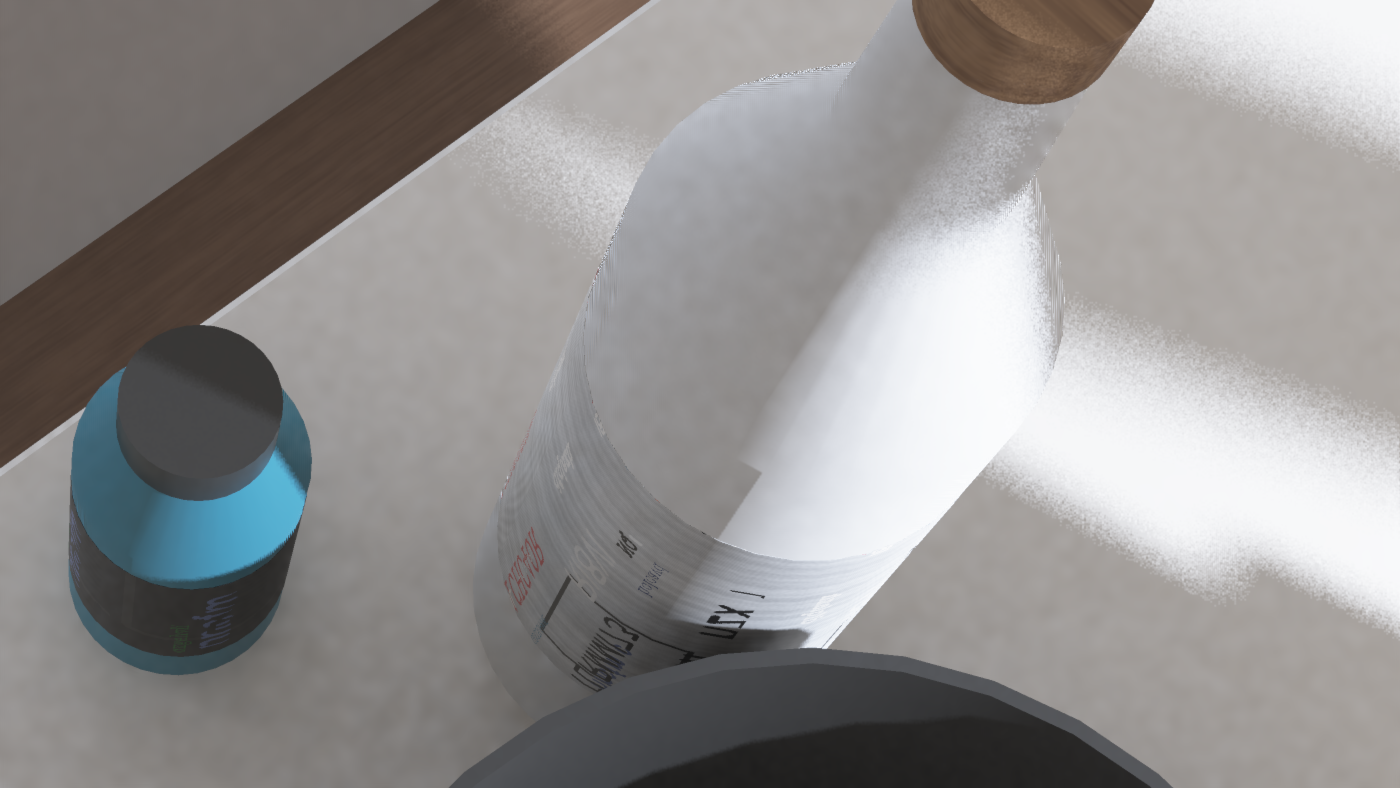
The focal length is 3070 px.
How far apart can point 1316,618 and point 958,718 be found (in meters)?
0.16

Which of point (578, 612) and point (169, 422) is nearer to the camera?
point (169, 422)

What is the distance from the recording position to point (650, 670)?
0.60m

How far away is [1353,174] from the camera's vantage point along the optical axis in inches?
29.70

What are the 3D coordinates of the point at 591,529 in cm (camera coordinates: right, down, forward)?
(-2.0, 2.5, 56.2)

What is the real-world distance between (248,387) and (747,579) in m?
0.10

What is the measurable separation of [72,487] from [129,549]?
0.02 metres

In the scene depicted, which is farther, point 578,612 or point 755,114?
point 578,612

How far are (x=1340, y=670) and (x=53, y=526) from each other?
29.2 cm

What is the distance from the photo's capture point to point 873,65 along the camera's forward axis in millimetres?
436

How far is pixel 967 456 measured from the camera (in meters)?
0.50

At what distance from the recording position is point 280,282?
68.9cm

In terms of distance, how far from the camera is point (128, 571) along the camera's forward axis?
59.3cm

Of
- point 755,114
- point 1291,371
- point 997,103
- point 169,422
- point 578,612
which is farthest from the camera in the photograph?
point 1291,371

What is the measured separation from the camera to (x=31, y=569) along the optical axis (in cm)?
65.5

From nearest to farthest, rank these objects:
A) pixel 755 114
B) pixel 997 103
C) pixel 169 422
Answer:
pixel 997 103 < pixel 755 114 < pixel 169 422

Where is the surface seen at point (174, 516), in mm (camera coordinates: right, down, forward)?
(-98, 23, 574)

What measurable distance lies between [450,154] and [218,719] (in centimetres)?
14.3

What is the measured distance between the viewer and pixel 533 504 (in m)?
0.59

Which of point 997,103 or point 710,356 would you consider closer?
point 997,103

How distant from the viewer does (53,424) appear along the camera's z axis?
1.38 meters

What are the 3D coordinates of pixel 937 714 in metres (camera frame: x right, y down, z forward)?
(0.045, 0.061, 0.581)

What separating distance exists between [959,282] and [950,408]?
2.9 centimetres
